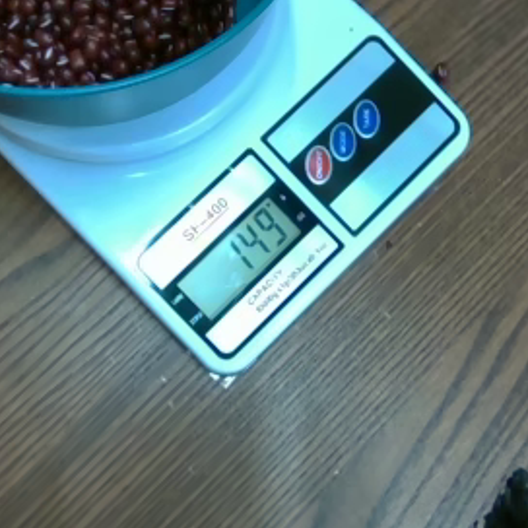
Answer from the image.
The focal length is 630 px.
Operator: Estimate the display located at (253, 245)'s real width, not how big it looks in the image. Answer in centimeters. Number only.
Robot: 2.1
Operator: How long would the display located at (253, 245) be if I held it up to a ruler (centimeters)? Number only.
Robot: 5.2
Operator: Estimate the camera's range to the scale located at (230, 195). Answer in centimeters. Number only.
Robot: 25.5
